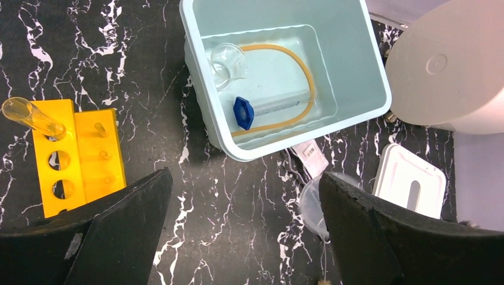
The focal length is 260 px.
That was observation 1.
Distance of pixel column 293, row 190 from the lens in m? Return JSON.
{"answer_m": 0.488}
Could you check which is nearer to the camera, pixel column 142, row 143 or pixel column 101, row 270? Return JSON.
{"answer": "pixel column 101, row 270"}
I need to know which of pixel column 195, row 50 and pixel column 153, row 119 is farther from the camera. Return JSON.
{"answer": "pixel column 153, row 119"}
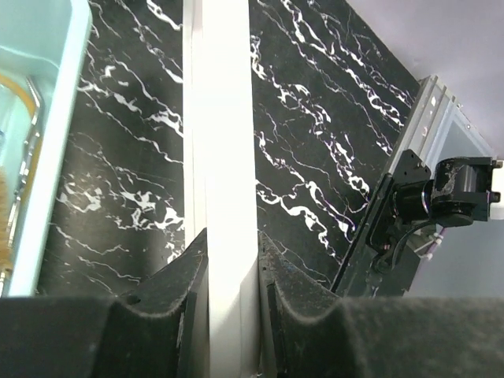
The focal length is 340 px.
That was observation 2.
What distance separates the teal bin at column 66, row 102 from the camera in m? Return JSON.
{"answer_m": 0.220}
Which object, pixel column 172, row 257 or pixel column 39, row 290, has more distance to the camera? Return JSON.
{"answer": "pixel column 172, row 257"}
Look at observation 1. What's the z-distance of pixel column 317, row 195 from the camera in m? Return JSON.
{"answer_m": 0.502}
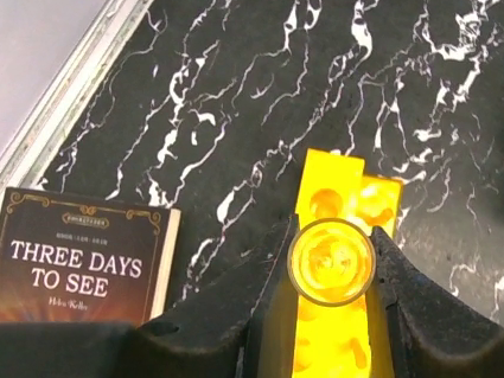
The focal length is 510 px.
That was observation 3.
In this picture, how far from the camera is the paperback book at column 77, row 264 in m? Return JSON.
{"answer_m": 0.438}
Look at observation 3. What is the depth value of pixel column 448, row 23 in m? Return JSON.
{"answer_m": 0.423}
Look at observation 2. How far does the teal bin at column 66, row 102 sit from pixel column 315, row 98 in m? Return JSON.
{"answer_m": 0.385}
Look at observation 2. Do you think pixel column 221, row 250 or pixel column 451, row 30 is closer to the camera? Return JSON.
{"answer": "pixel column 221, row 250"}
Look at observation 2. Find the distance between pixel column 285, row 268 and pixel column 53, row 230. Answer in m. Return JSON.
{"answer_m": 0.312}
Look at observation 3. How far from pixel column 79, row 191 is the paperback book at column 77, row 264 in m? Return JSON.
{"answer_m": 0.061}
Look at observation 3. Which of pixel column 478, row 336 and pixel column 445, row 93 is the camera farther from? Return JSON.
{"answer": "pixel column 445, row 93"}
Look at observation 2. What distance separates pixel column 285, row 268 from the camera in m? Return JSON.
{"answer_m": 0.096}
